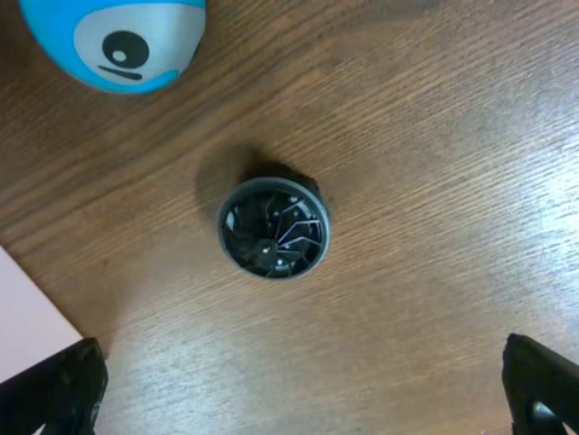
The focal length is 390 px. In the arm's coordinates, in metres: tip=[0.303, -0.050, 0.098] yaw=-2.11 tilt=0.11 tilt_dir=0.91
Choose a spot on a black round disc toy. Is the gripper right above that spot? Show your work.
Black round disc toy: at (274, 216)
Spot straight below the gripper: (316, 216)
Error right in the image ≈ -0.018 m
Error up in the image ≈ 0.000 m
Image right, in the arm's axes = (cos(yaw), sin(yaw)) = (cos(-2.11), sin(-2.11)) = (-0.513, -0.858)
Image up, in the arm's axes = (-sin(yaw), cos(yaw)) = (0.858, -0.513)
Move = error right · image right + error up · image up = -0.018 · (-0.513, -0.858) + 0.000 · (0.858, -0.513) = (0.009, 0.015) m
Goal = tip + move = (0.303, -0.050) + (0.009, 0.015) = (0.312, -0.035) m
Length of the move = √(0.009² + 0.015²) = 0.017 m
Lined up (within 0.02 m)? 0.017 < 0.02, so yes
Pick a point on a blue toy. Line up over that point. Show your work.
Blue toy: at (121, 42)
Spot straight below the gripper: (316, 216)
Error right in the image ≈ -0.061 m
Error up in the image ≈ 0.071 m
Image right, in the arm's axes = (cos(yaw), sin(yaw)) = (cos(-2.11), sin(-2.11)) = (-0.513, -0.858)
Image up, in the arm's axes = (-sin(yaw), cos(yaw)) = (0.858, -0.513)
Move = error right · image right + error up · image up = -0.061 · (-0.513, -0.858) + 0.071 · (0.858, -0.513) = (0.092, 0.016) m
Goal = tip + move = (0.303, -0.050) + (0.092, 0.016) = (0.395, -0.034) m
Length of the move = √(0.092² + 0.016²) = 0.093 m
Lined up before moving (within 0.02 m)? 0.093 ≥ 0.02, so no
